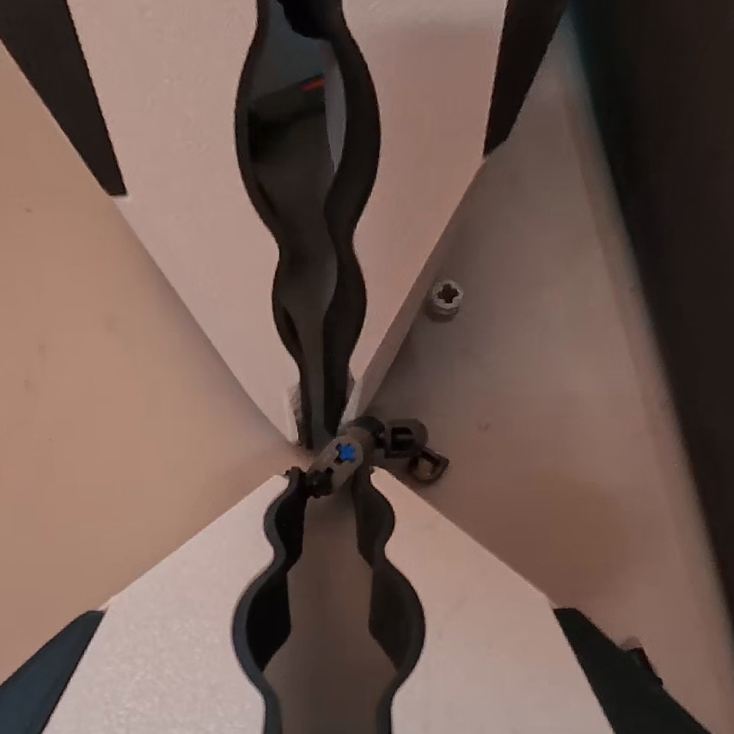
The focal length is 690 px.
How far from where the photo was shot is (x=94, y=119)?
11.1 cm

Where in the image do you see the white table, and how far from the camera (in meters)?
[61, 365], 0.170 meters

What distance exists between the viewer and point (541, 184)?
0.622 ft

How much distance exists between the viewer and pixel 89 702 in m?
0.071

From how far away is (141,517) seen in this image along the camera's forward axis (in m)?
0.155

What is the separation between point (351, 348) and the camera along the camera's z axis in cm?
13.8

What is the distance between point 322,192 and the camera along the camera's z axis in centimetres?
18.9

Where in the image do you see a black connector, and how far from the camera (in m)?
[409,444], 0.156 m

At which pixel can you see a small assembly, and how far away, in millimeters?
(347,450), 142 millimeters

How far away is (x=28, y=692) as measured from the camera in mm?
72
